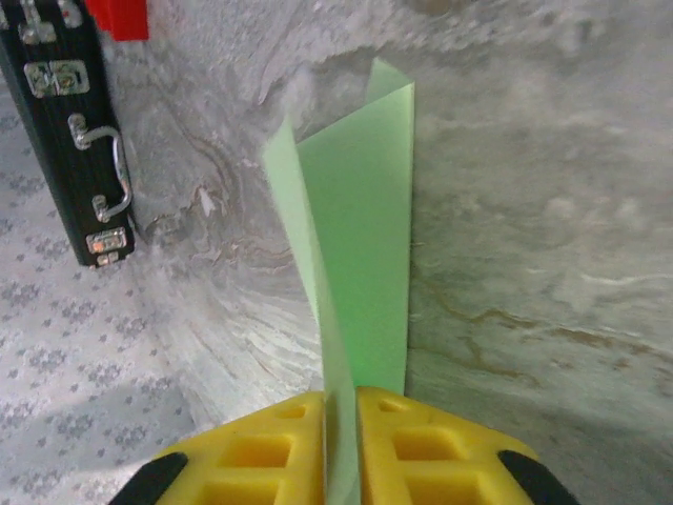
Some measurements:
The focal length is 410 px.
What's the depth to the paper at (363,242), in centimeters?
12.3 cm, roughly.
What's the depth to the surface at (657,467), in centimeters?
8.2 cm, roughly.
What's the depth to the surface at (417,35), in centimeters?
9.3 cm, roughly.
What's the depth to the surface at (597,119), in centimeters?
7.0 cm, roughly.
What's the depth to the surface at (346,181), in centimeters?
12.3 cm, roughly.
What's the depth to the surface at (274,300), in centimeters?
21.7 cm, roughly.
